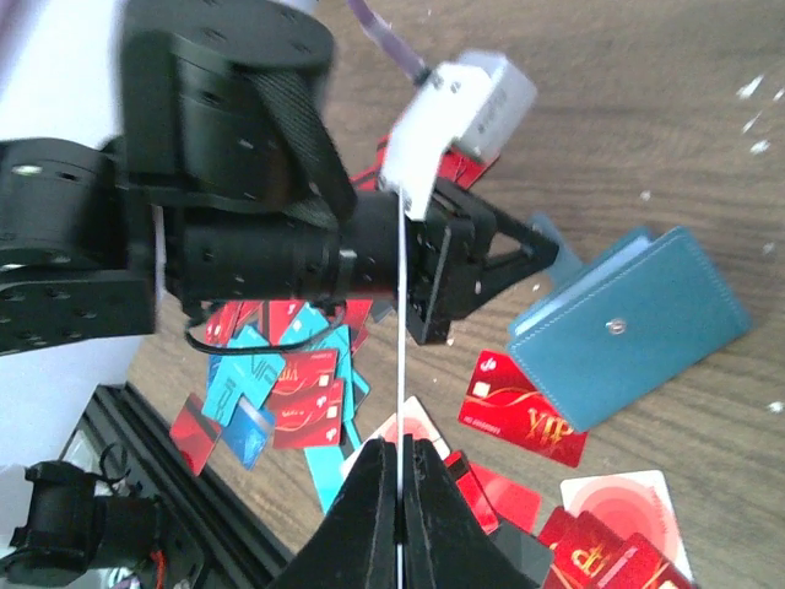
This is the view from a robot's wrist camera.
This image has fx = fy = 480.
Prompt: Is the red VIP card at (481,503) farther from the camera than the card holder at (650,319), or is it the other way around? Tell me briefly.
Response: The red VIP card lies farther out.

